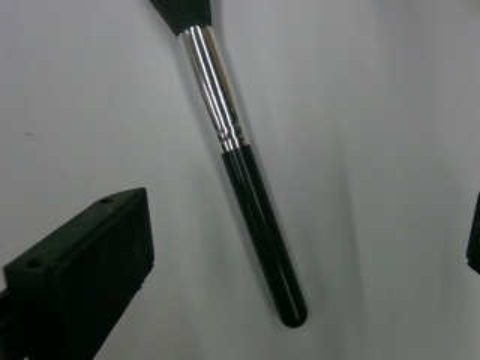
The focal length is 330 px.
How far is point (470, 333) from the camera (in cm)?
14.6
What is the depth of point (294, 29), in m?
0.132
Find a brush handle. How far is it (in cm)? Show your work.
Pixel: (239, 159)
Edges: (235, 150), (298, 325)
Span in the image = sqrt((298 - 235)**2 + (325 - 150)**2) = 186 px
Real span ~ 7.0 cm
Depth = focal length * real span / span in the image = 330 * 7.0 / 186 = 12.4 cm
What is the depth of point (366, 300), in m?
0.138
